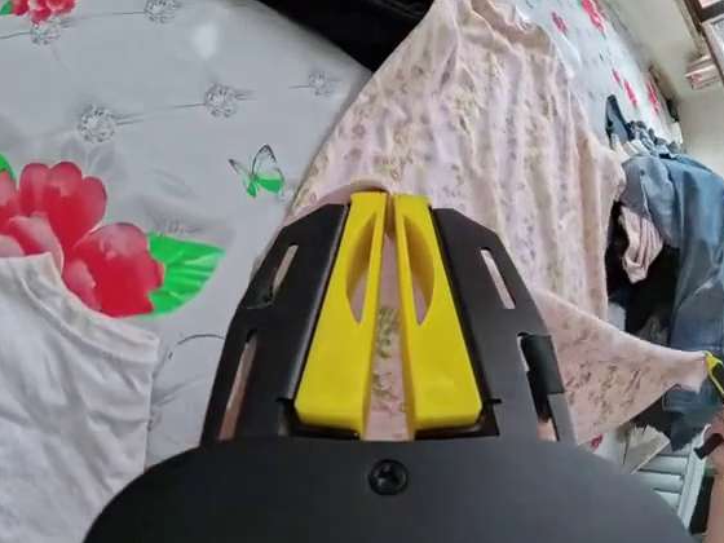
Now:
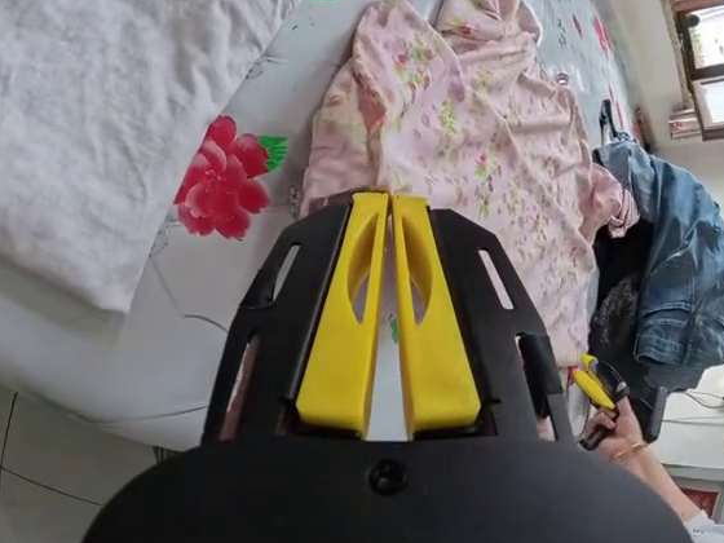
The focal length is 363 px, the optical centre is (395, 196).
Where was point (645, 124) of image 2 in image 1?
[662, 80]
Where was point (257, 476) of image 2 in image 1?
on the gripper
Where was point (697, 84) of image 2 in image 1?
[708, 26]
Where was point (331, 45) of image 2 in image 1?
[216, 348]
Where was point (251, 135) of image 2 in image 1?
hidden
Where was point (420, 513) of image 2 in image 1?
on the gripper
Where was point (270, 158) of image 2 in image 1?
hidden
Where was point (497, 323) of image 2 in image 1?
on the gripper
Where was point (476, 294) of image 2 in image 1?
on the gripper
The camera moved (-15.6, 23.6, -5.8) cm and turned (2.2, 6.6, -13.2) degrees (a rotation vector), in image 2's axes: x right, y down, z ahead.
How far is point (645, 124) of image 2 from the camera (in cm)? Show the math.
Same point in image 1: (662, 80)
Lens distortion: too large to triangulate
Depth ≈ 229.5 cm
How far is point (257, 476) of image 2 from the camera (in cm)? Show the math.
Same point in image 1: it moves with the camera, so can't triangulate
Depth ≈ 4.4 cm
